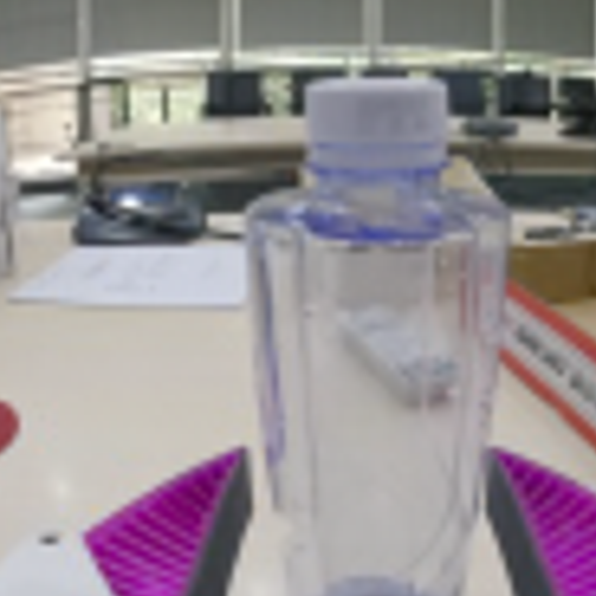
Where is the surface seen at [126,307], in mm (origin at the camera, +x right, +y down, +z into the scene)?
(-189, 13, 603)

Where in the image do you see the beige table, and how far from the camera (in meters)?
(100, 495), 0.329 meters

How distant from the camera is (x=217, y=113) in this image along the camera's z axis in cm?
479.4

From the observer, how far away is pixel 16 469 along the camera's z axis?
0.346 metres

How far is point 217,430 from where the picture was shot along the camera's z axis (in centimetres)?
39.6

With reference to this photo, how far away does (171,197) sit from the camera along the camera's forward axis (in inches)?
35.08

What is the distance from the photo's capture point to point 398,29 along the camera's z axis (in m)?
5.042

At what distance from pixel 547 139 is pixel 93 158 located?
5.474 ft

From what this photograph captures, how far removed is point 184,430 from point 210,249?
1.359 ft

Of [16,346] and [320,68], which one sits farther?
[320,68]

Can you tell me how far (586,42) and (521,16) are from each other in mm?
882

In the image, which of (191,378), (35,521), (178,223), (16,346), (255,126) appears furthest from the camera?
(255,126)

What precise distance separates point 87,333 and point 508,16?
5.880 m

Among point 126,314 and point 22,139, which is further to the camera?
point 22,139

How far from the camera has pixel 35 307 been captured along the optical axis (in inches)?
23.78

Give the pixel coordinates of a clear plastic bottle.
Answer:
(372,398)

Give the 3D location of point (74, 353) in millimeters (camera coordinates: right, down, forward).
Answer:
(-212, 55, 505)

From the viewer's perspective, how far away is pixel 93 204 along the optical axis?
88.0 cm

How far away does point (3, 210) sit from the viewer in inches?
26.15
